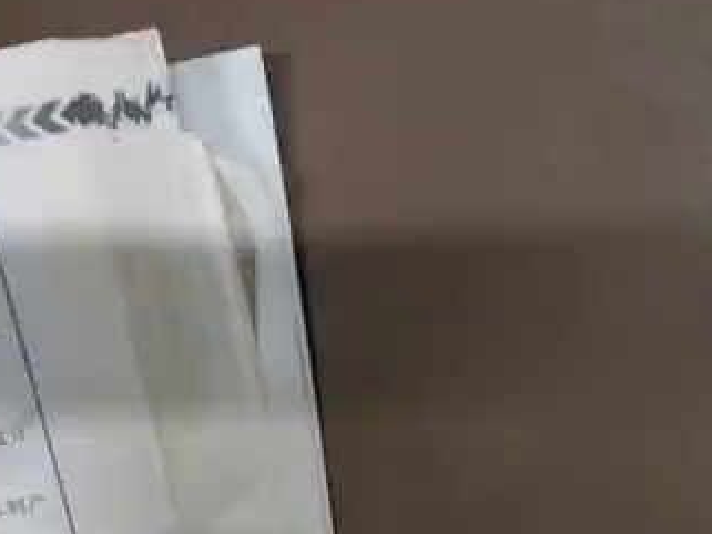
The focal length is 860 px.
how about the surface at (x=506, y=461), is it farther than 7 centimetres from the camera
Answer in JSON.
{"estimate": true}
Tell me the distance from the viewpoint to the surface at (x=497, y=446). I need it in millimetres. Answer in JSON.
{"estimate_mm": 145}
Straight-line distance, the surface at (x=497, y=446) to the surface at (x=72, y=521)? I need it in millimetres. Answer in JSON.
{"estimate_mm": 74}
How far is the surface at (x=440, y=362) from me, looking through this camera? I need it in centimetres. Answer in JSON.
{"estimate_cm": 14.6}
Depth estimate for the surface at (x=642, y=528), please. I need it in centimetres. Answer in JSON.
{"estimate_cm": 14.0}
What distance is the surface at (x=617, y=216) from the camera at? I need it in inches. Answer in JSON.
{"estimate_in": 5.4}
